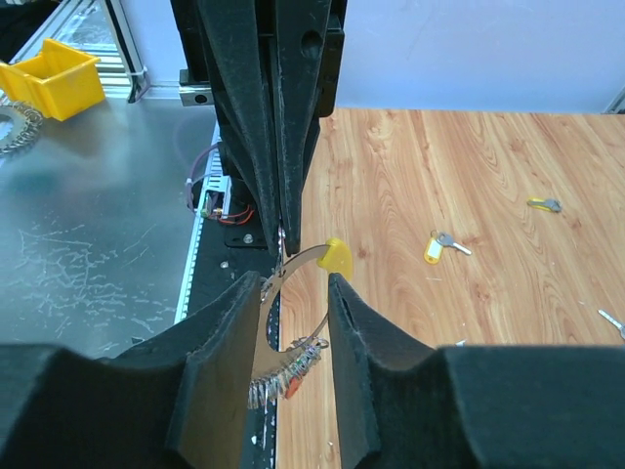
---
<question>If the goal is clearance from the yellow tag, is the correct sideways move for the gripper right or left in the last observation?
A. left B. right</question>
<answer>A</answer>
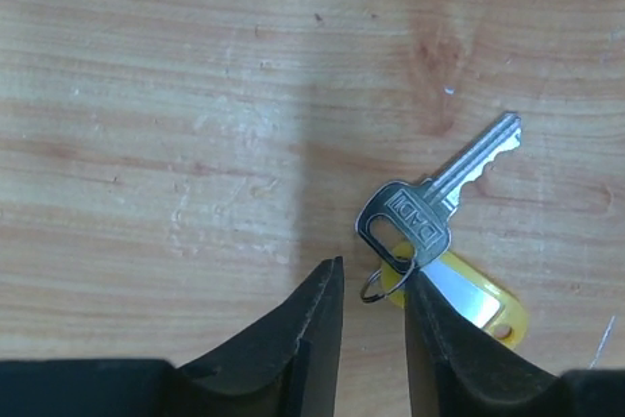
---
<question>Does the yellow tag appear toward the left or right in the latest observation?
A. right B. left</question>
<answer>A</answer>
